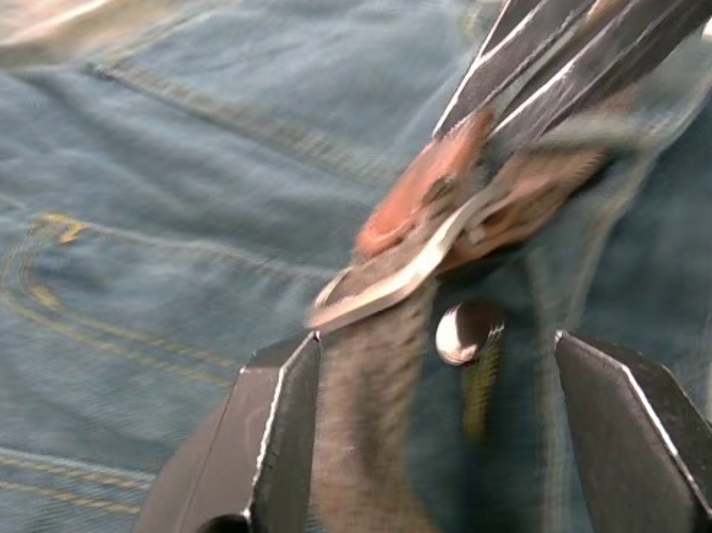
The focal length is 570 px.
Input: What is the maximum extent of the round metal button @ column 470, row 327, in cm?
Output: 2.1
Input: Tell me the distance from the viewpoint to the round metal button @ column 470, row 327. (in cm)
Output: 15.4
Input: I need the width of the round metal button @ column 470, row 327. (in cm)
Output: 1.5
